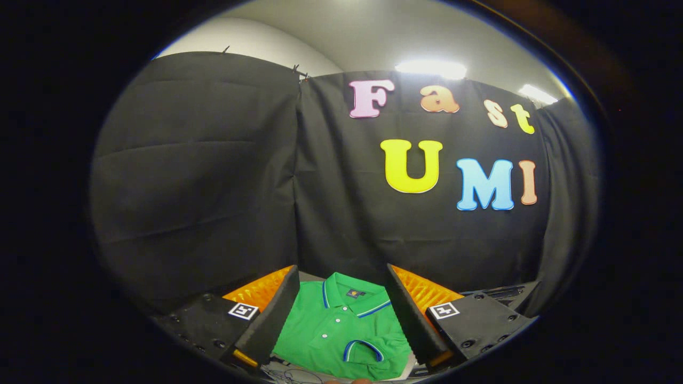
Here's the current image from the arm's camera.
The distance from the folded green polo shirt seen at x=341, y=330 to the black cloth wall seen at x=213, y=186 is 71 cm.
Taking depth into account, the spot at x=473, y=223 and the spot at x=309, y=71 are 179 cm apart.
The estimated distance from the spot at x=467, y=231 to the spot at x=413, y=260 is 35 cm.
Between the spot at x=473, y=223 and the folded green polo shirt seen at x=341, y=330, the more distant from the lens is the spot at x=473, y=223.
The distance from the camera to the black cloth wall seen at x=213, y=186 is 56 cm.
The depth gap between the spot at x=355, y=209 and the farther spot at x=309, y=71 is 17 cm.
The spot at x=467, y=231 sits 76 cm from the camera.
The camera depth at the spot at x=347, y=146 is 91 cm.
